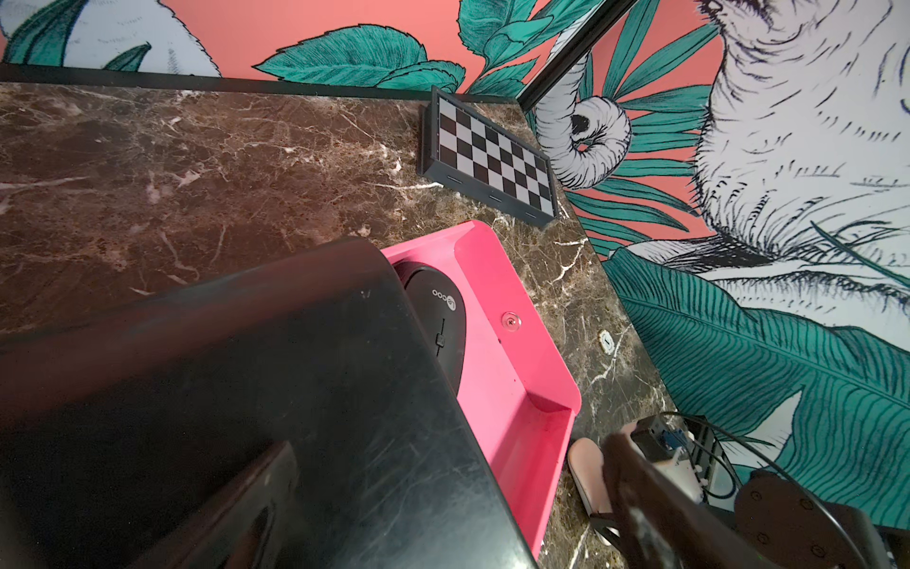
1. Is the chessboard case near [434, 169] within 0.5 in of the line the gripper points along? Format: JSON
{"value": false}
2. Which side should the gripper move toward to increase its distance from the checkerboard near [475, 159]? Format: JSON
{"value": "left"}
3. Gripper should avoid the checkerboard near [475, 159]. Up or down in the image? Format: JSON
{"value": "down"}
